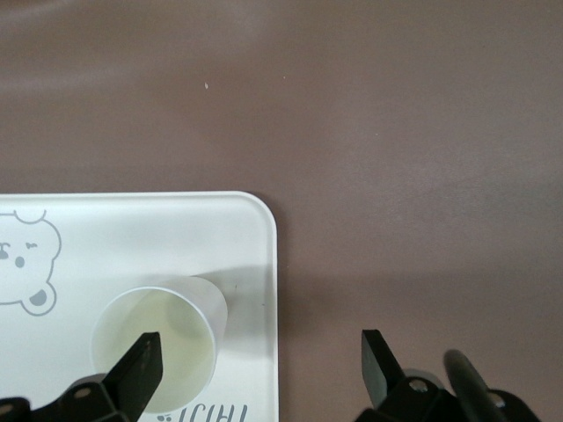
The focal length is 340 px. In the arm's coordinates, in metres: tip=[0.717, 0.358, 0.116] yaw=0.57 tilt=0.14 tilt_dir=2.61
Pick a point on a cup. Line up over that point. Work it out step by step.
Cup: at (190, 352)
Where the gripper would land: (277, 288)
Offset right in the picture ≈ -0.072 m
Offset up in the picture ≈ -0.053 m
Picture right, in the arm's axes = (cos(yaw), sin(yaw)) = (cos(0.57), sin(0.57)) = (0.842, 0.540)
Picture up, in the arm's axes = (-sin(yaw), cos(yaw)) = (-0.540, 0.842)
Move = offset right × picture right + offset up × picture up = -0.072 × (0.842, 0.540) + (-0.053) × (-0.540, 0.842) = (-0.032, -0.084) m
Goal = tip + move = (0.717, 0.358) + (-0.032, -0.084) = (0.685, 0.274) m
Length of the move = √((-0.032)² + (-0.084)²) = 0.090 m
Already lined up (within 0.02 m)? 0.090 ≥ 0.02, so no
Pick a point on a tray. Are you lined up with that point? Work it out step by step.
Tray: at (83, 248)
Where the gripper would land: (277, 288)
Offset right in the picture ≈ -0.165 m
Offset up in the picture ≈ 0.032 m
Picture right, in the arm's axes = (cos(yaw), sin(yaw)) = (cos(0.57), sin(0.57)) = (0.842, 0.540)
Picture up, in the arm's axes = (-sin(yaw), cos(yaw)) = (-0.540, 0.842)
Move = offset right × picture right + offset up × picture up = -0.165 × (0.842, 0.540) + 0.032 × (-0.540, 0.842) = (-0.156, -0.062) m
Goal = tip + move = (0.717, 0.358) + (-0.156, -0.062) = (0.561, 0.296) m
Length of the move = √((-0.156)² + (-0.062)²) = 0.168 m
Lined up (within 0.02 m)? 0.168 ≥ 0.02, so no
